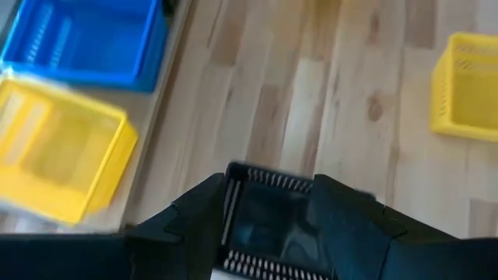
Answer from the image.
> If this photo were flipped horizontally, which side would the yellow basket at [68, 135] be on, right or left?
Right.
> In a selfie-style mirrored version of this photo, is the blue basket at [87, 42] on the left side?
No.
